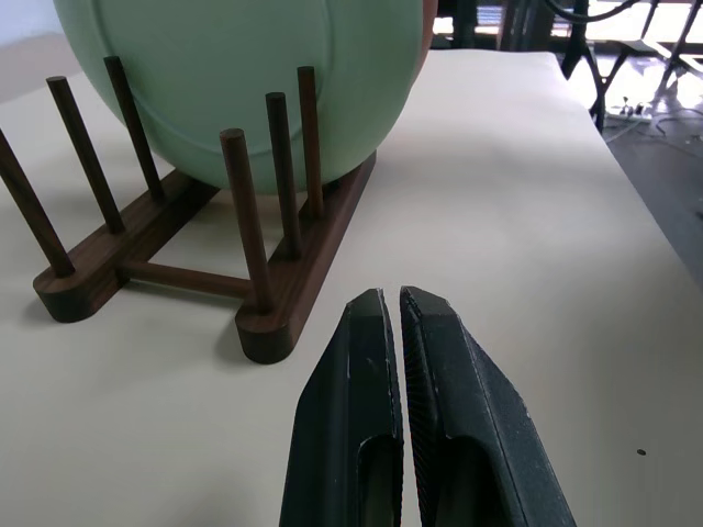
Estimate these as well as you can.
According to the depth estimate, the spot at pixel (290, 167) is 0.20 meters from the camera.
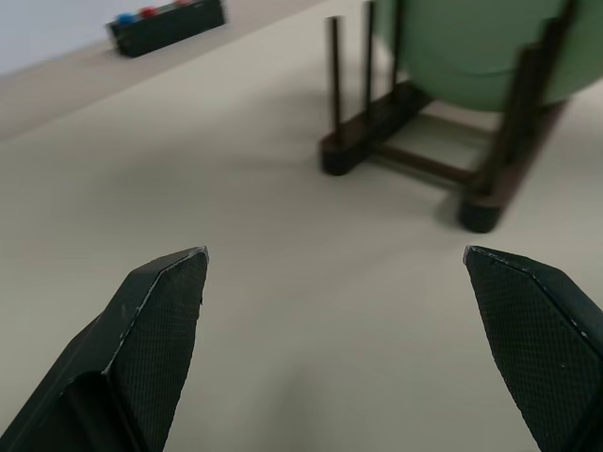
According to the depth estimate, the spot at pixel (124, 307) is 0.07 meters from the camera.
